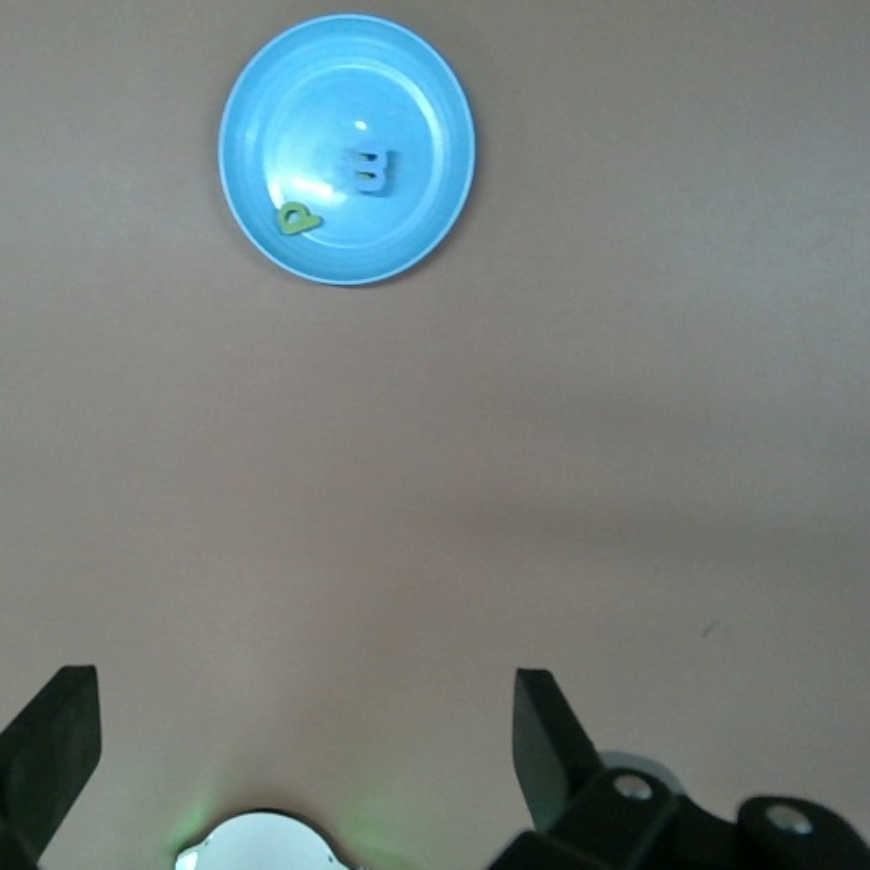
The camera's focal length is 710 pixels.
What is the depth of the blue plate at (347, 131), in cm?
55.6
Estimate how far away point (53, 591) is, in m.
0.669
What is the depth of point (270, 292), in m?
0.595
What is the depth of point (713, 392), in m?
0.588
